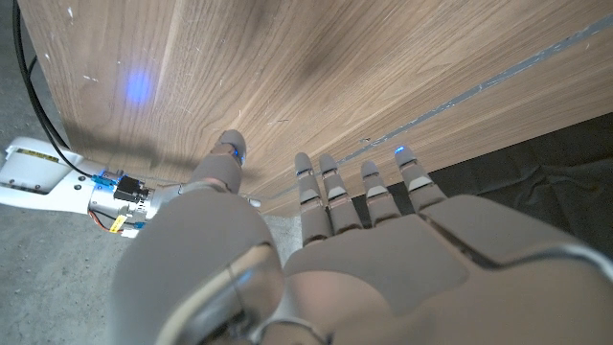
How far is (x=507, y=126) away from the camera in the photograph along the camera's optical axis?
39.7 centimetres

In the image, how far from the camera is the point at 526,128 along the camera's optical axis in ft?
1.327

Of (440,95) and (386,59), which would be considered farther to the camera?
(440,95)

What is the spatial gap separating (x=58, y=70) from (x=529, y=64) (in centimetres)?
57.0

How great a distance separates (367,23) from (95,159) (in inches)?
22.14

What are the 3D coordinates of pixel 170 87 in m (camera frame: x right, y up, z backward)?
(-0.173, 0.109, -0.279)

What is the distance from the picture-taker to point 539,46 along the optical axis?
0.807ft

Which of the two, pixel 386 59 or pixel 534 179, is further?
pixel 534 179

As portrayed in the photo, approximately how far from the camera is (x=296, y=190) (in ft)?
2.240

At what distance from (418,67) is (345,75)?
0.295 ft

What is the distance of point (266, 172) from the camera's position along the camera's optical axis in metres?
0.539

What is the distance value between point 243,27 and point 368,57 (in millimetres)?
141

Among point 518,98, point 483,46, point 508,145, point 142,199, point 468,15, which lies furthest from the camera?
point 508,145

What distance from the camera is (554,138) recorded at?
1.345 feet

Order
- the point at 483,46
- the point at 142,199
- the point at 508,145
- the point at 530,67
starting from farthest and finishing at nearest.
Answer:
the point at 508,145 > the point at 142,199 > the point at 530,67 > the point at 483,46

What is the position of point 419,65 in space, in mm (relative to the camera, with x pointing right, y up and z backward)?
(145, 128, -263)

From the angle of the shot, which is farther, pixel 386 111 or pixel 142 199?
pixel 142 199

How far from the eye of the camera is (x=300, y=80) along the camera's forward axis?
0.278 metres

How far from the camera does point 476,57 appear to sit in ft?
0.840

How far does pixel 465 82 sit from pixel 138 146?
1.810 feet

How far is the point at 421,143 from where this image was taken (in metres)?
0.438

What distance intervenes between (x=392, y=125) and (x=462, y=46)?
0.479 feet

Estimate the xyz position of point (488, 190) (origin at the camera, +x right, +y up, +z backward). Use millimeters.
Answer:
(415, -24, -473)
